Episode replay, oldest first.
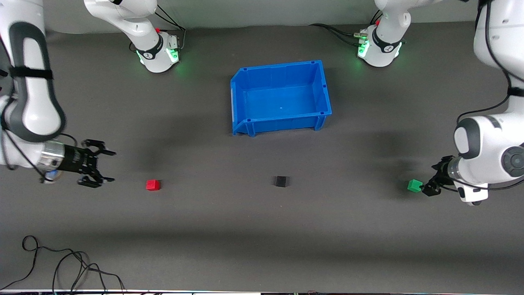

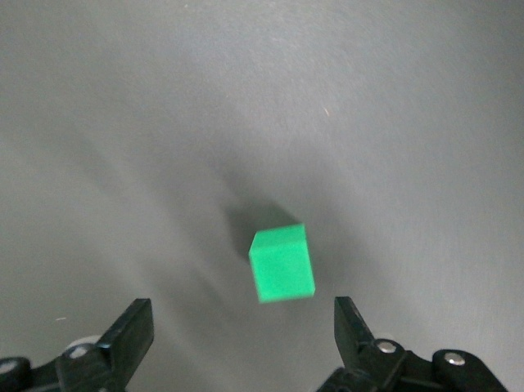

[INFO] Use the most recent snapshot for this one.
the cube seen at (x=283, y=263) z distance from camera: 18.9 cm
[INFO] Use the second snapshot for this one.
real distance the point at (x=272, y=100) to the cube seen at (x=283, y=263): 10.2 cm
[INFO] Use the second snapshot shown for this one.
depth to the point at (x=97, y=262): 23.9 cm
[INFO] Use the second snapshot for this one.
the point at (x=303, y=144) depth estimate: 20.7 cm
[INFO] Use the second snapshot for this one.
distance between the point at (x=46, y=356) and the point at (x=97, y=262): 10.4 cm
